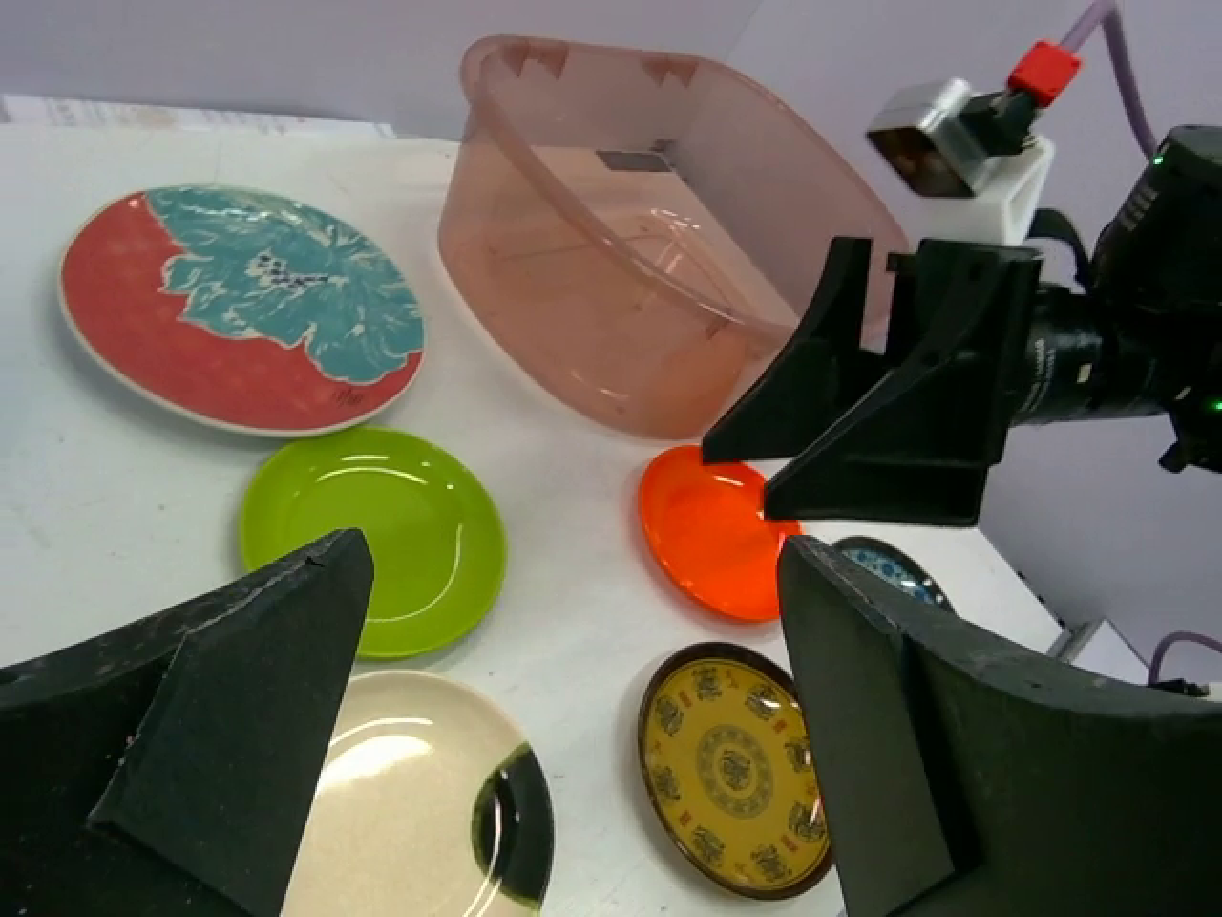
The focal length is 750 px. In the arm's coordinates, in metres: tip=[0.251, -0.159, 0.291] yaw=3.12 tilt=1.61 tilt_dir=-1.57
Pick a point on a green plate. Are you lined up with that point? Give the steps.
Green plate: pixel (426, 516)
Going straight down, the gripper lands at: (309, 870)
Gap right in the picture ~ 0.018 m
Gap up in the picture ~ 0.197 m
Picture right, in the arm's axes = (cos(yaw), sin(yaw)) = (cos(3.12), sin(3.12)) = (-1.000, 0.022)
Picture up, in the arm's axes = (-sin(yaw), cos(yaw)) = (-0.022, -1.000)
Move = gap right * picture right + gap up * picture up = 0.018 * (-1.000, 0.022) + 0.197 * (-0.022, -1.000) = (-0.022, -0.197) m
New position = tip + move = (0.251, -0.159) + (-0.022, -0.197) = (0.229, -0.356) m
Distance to move = sqrt((-0.022)**2 + (-0.197)**2) = 0.198 m
Lined up (within 0.02 m)? 0.198 >= 0.02, so no
